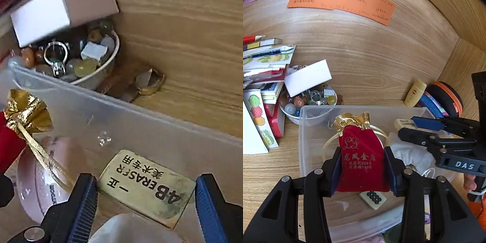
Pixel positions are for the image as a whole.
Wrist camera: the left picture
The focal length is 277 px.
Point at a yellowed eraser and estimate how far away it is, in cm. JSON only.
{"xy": [146, 188], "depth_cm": 11.7}
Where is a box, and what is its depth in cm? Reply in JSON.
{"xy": [238, 148], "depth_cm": 14.1}
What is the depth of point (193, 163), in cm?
17.3
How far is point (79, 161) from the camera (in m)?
0.150
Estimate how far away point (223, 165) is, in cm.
16.0
